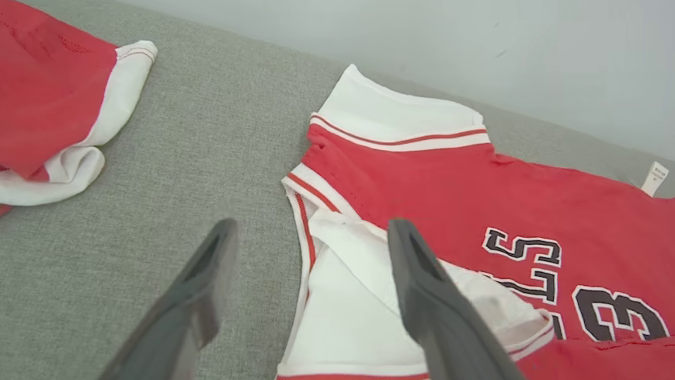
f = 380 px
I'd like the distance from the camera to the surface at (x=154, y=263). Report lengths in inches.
About 7.1 in

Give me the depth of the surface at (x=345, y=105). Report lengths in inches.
About 11.8 in

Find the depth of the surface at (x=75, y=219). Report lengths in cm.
About 17.9 cm

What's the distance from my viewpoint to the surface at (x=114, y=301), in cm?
About 16.4 cm

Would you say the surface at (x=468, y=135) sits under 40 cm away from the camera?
Yes

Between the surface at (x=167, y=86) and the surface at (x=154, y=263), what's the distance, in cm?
About 13.6 cm

